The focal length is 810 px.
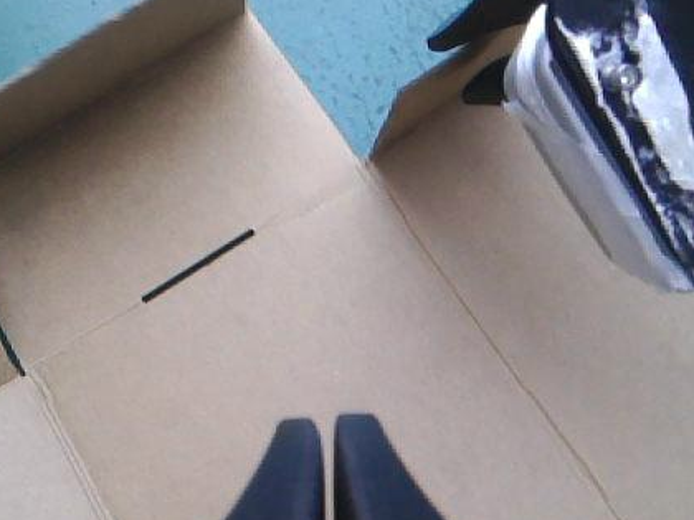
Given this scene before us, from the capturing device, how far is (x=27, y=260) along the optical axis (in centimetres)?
37.5

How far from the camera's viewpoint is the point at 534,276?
1.217 feet

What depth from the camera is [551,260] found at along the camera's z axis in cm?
37.3

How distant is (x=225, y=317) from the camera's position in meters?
0.366

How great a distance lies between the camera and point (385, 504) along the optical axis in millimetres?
90

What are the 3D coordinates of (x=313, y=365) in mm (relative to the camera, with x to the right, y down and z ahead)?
(-15, 47, 358)

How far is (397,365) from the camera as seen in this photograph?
0.358m

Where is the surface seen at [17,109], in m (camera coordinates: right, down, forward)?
(-0.145, -0.066, 0.357)

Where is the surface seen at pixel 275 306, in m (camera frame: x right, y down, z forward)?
(-0.033, 0.021, 0.368)

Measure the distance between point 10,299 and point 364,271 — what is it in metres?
0.162

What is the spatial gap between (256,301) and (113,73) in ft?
0.422

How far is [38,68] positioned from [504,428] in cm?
24.7

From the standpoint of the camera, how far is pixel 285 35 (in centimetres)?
41.1

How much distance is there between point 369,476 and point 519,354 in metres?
0.274

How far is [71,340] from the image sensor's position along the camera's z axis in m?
0.363

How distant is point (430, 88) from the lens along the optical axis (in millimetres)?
351

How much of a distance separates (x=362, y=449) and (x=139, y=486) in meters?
0.266

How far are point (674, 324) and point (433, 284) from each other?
0.105 meters
